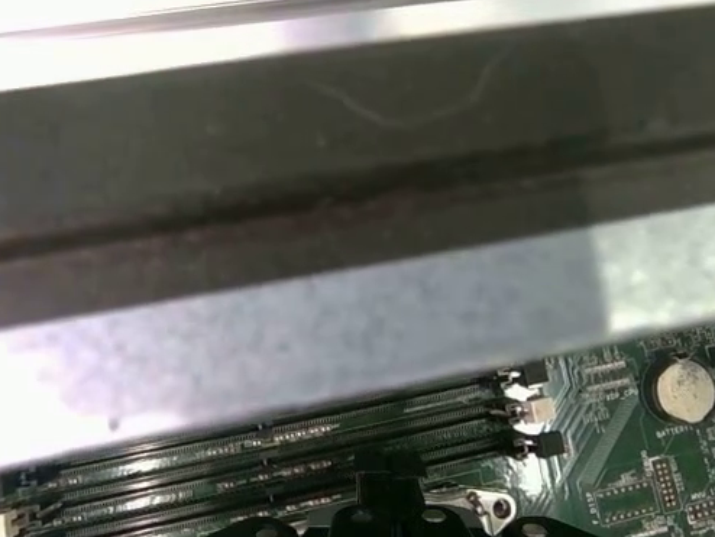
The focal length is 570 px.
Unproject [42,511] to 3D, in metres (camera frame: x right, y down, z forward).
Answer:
(-0.087, 0.067, 0.157)

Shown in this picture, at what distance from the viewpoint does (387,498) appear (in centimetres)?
12.6

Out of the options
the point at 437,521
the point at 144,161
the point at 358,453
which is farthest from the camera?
the point at 358,453

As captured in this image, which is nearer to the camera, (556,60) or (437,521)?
(556,60)

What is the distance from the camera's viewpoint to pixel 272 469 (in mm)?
171

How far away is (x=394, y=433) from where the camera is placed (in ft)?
0.578

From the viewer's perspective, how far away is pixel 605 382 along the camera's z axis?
188 mm

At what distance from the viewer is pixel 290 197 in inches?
1.18

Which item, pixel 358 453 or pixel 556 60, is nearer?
pixel 556 60

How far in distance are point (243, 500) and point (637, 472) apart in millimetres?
125

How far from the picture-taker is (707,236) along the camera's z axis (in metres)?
0.033

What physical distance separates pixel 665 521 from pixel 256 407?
0.200m

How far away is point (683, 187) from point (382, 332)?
0.065ft

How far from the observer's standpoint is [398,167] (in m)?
0.030

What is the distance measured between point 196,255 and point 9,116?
0.012m

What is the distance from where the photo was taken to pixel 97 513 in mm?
164

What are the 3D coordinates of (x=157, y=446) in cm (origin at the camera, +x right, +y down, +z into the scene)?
(-5.9, 5.2, 16.9)

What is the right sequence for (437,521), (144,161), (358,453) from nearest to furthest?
(144,161)
(437,521)
(358,453)

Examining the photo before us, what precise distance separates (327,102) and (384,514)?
10.4 cm

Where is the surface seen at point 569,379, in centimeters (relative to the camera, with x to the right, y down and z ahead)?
(6.9, 3.6, 18.7)

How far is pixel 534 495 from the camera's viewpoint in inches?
7.08

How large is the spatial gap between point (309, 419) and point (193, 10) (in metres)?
0.152

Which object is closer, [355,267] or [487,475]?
[355,267]
